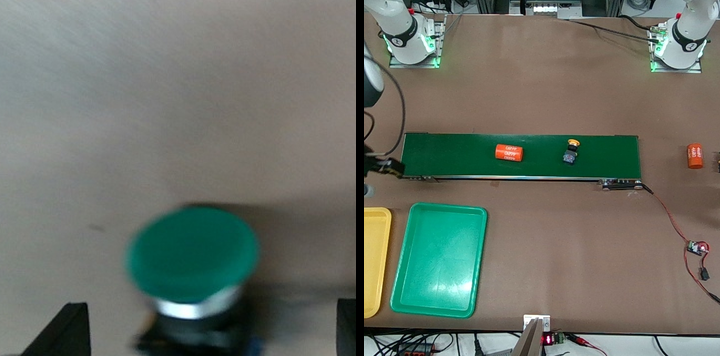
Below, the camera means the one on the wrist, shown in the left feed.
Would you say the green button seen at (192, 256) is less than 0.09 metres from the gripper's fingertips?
yes
